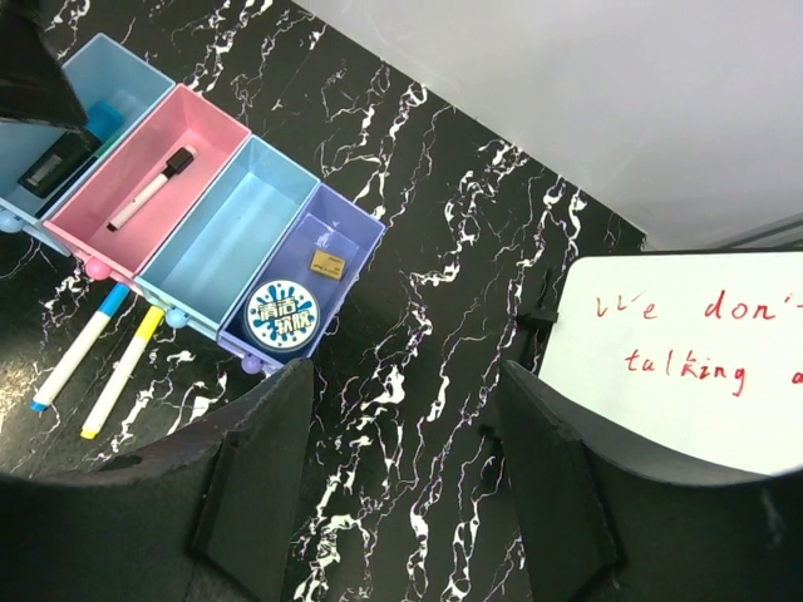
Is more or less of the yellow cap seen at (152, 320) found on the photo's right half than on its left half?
less
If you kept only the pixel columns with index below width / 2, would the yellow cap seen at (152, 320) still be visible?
yes
